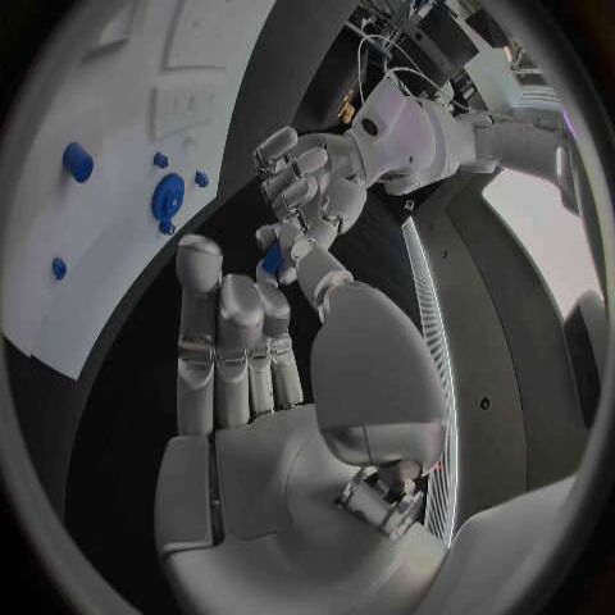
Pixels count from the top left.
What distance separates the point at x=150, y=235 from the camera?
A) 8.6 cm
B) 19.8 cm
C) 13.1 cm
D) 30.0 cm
B
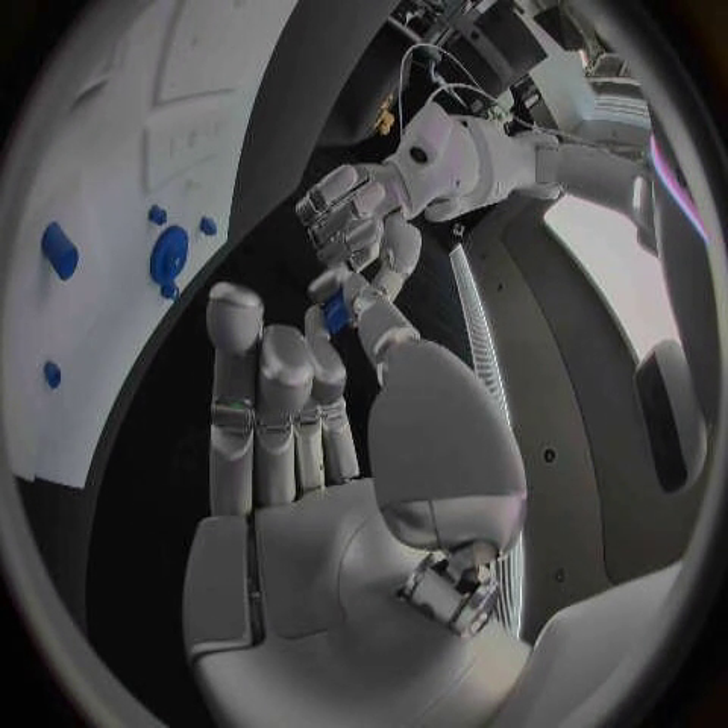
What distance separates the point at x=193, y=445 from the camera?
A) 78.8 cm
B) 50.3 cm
B
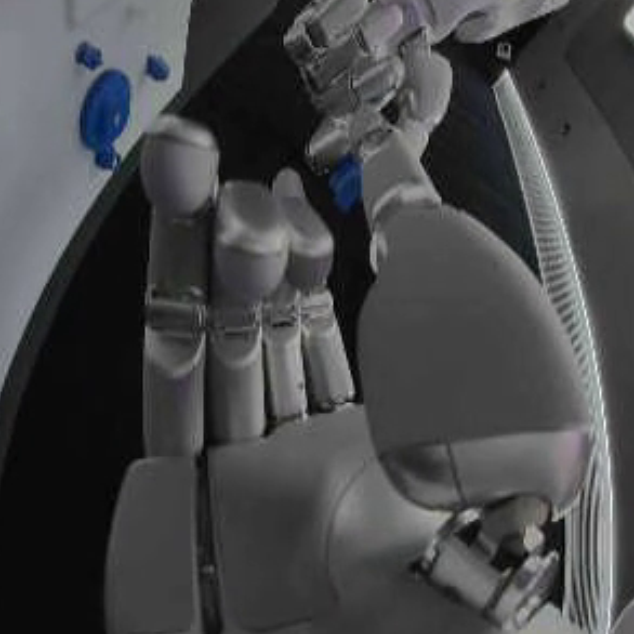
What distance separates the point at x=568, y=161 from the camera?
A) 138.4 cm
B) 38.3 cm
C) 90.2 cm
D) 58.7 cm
A
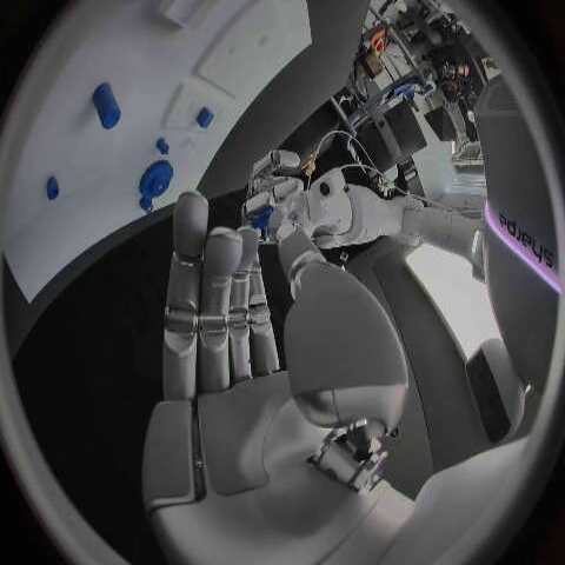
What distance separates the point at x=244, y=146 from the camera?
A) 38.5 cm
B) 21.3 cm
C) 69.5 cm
A
